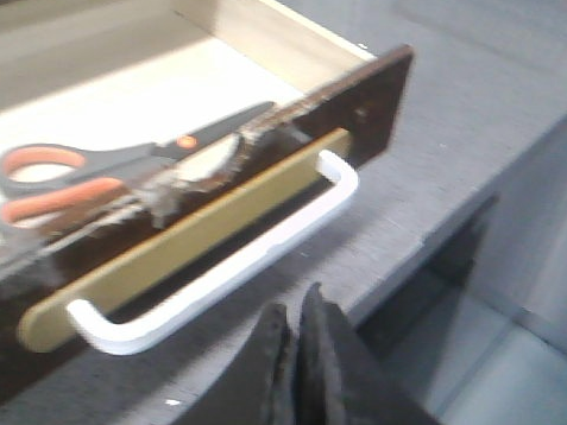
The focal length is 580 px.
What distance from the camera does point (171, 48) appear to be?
445mm

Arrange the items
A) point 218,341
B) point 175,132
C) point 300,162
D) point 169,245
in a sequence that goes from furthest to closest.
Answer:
point 218,341 > point 175,132 > point 300,162 > point 169,245

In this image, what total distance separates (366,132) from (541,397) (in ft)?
3.832

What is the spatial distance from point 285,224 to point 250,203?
0.89 inches

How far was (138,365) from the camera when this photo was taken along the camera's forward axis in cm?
39.0

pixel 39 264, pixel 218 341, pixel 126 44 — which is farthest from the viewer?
pixel 126 44

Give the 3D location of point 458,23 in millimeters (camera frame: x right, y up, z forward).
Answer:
(236, 256, 783)

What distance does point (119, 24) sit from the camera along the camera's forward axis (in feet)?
1.496

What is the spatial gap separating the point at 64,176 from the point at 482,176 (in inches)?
14.80

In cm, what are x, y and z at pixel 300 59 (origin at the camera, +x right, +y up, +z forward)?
(1.2, 10.6, 40.6)

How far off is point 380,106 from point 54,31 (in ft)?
0.791

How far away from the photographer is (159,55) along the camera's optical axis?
43.8 cm

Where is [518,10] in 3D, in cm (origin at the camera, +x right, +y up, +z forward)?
(33.3, 28.7, 81.9)

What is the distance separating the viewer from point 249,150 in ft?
0.905

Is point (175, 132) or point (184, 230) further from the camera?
point (175, 132)

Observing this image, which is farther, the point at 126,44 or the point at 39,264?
the point at 126,44

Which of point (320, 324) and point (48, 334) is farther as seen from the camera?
point (48, 334)

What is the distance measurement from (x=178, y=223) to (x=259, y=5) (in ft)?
0.701

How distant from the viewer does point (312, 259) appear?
46.3 cm

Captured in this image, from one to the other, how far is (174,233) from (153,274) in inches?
0.86

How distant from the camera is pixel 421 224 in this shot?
49.4 cm

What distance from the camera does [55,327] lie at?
0.240 meters

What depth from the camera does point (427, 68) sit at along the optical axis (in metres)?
0.692
